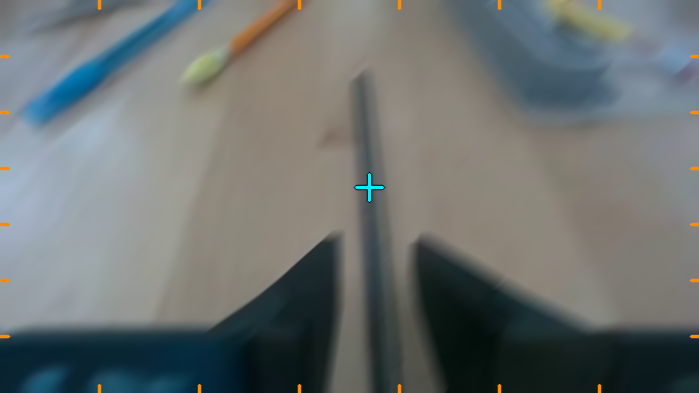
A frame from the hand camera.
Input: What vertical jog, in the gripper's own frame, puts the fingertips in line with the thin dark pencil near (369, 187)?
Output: 1.0 centimetres up
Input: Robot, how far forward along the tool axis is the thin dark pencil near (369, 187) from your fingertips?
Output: 3.8 centimetres
